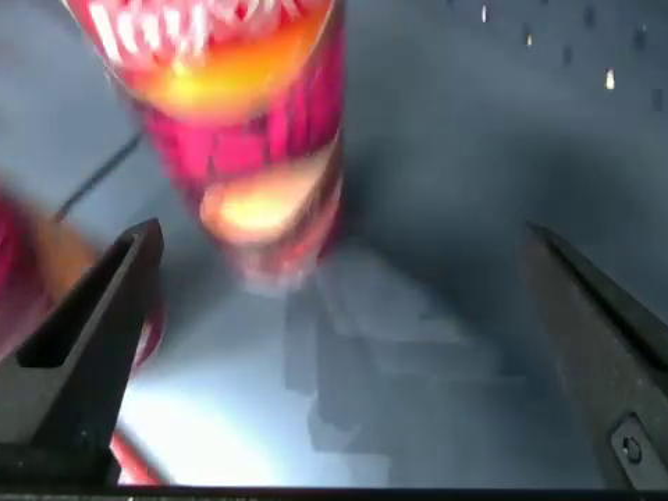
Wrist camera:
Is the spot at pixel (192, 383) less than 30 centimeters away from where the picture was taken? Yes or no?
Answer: Yes.
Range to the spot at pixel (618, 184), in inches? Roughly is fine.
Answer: 10 inches.
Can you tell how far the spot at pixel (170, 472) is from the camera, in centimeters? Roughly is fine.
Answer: 19 centimeters.
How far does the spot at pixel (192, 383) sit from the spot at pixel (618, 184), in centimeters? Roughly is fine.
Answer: 24 centimeters.
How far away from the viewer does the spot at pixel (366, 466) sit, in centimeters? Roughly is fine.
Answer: 20 centimeters.
